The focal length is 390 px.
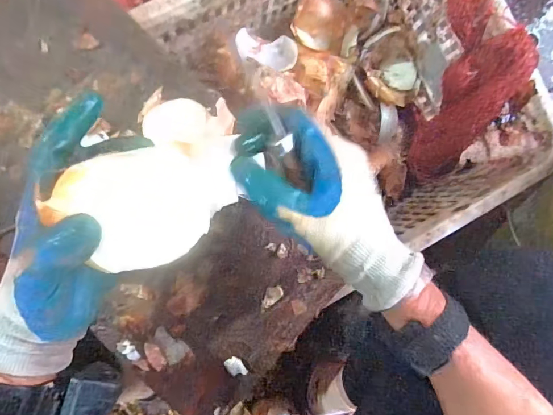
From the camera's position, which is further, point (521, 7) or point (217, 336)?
point (521, 7)

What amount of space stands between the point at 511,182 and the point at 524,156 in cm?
6.8

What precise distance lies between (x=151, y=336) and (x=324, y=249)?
0.711 ft

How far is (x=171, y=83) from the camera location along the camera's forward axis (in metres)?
0.384

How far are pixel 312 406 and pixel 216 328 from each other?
31.1 cm

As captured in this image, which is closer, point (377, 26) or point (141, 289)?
point (141, 289)

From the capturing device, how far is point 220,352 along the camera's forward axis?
38.3 centimetres

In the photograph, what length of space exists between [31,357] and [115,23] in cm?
28.9

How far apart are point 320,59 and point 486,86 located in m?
0.204

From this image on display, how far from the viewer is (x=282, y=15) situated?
0.549 meters

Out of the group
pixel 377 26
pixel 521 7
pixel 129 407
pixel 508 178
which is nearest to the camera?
pixel 508 178

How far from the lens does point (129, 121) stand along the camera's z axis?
1.234 feet

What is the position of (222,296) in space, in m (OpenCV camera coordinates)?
(-0.053, 0.088, 0.382)

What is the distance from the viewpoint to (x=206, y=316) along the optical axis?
38.0cm

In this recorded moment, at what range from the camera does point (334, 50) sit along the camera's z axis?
0.570m

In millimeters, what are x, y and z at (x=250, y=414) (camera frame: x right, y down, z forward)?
(-45, 361, 670)

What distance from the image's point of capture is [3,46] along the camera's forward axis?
0.364 metres

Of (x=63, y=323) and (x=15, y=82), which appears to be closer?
(x=63, y=323)

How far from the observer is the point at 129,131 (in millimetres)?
377

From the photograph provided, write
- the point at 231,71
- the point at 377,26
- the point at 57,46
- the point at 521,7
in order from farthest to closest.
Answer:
the point at 521,7
the point at 377,26
the point at 231,71
the point at 57,46

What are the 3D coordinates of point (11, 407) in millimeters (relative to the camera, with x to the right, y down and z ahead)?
(-169, 128, 252)

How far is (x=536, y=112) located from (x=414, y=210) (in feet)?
0.607

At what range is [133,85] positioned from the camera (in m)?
0.373
